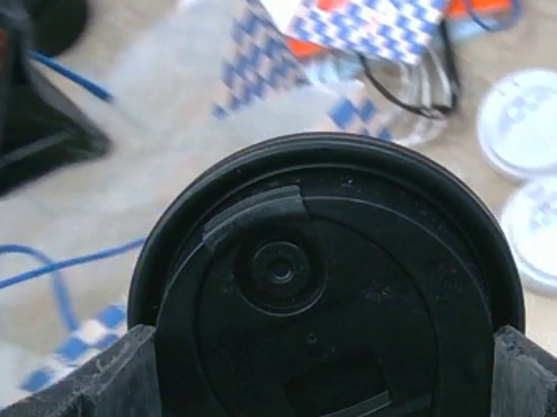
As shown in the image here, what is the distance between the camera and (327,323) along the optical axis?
13.8 cm

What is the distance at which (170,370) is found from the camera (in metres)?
0.143

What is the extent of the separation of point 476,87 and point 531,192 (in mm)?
122

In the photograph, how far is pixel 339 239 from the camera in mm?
135

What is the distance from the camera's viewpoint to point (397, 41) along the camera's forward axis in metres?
0.587

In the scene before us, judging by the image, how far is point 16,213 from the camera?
1.265 feet

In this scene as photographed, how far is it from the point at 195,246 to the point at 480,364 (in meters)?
0.063

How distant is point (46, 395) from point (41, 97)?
0.247 metres

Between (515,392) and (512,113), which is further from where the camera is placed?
(512,113)

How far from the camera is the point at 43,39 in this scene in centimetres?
72.7

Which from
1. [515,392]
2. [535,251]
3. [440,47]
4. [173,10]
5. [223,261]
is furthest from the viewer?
[173,10]

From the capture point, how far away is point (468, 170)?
0.562 metres

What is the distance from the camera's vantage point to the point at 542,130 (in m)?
0.525

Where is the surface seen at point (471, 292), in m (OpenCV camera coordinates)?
(0.039, 0.017, 0.133)

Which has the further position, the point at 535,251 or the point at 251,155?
the point at 535,251

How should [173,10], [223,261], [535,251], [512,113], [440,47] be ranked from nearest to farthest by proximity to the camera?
[223,261], [535,251], [512,113], [440,47], [173,10]

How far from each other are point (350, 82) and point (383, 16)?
0.062 metres

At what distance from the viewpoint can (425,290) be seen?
13.4 centimetres

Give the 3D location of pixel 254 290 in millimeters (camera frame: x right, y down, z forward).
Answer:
(-5, 17, 141)

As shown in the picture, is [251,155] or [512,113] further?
[512,113]

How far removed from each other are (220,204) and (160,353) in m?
0.034

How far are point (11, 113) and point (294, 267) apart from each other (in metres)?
0.225

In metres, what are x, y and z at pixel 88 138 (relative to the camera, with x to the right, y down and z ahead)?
(-0.097, -0.035, 0.365)
